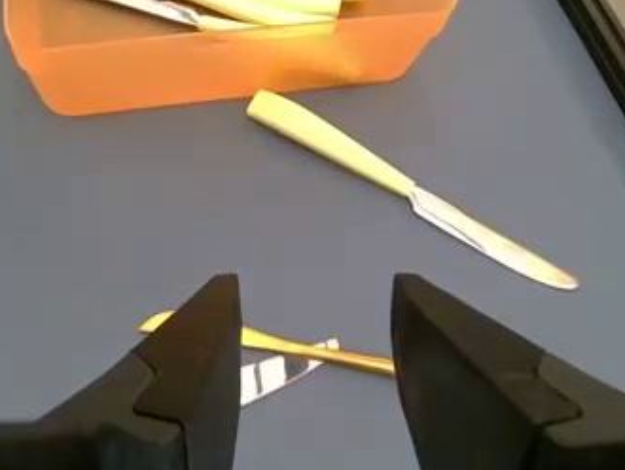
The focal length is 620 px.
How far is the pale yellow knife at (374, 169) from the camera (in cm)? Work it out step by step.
Actual size ≈ 21.6 cm
Edge pixels: (254, 99), (574, 287)
Apparent size = √((574 − 254)² + (287 − 99)²) = 371 px
Depth = focal length × actual size / apparent size = 620 × 21.6 / 371 = 36.1 cm
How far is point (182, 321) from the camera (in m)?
0.09
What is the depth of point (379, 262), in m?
0.35
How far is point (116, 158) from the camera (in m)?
0.36
